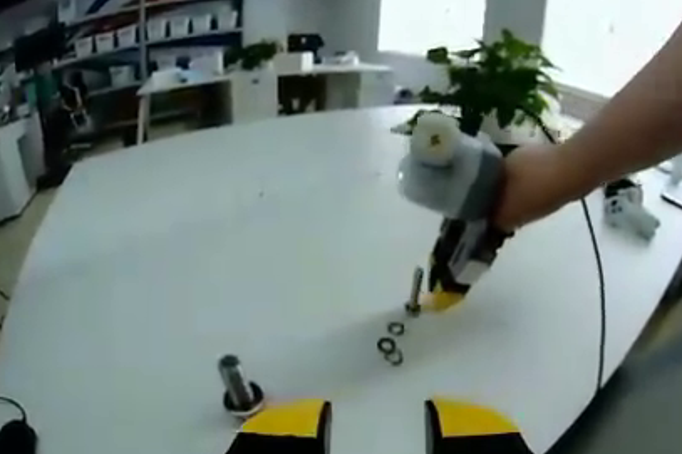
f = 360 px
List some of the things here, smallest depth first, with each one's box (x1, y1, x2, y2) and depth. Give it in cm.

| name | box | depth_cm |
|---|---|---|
| metal bolt | [218, 355, 253, 412] | 25.2 |
| metal bolt | [406, 266, 424, 315] | 39.7 |
| green potted plant | [419, 28, 558, 134] | 85.0 |
| white cabinet | [228, 70, 278, 124] | 269.9 |
| white storage box | [189, 50, 225, 77] | 271.2 |
| green potted plant | [226, 40, 282, 72] | 282.0 |
| white storage box | [273, 52, 313, 74] | 283.7 |
| white storage box | [94, 32, 116, 54] | 325.8 |
| white storage box | [116, 23, 139, 47] | 340.7 |
| white storage box | [109, 65, 136, 87] | 358.5 |
| white storage box | [146, 17, 168, 42] | 360.5 |
| white storage box | [168, 15, 191, 39] | 373.5 |
| white storage box | [189, 13, 213, 34] | 389.1 |
| white storage box | [216, 8, 238, 30] | 406.4 |

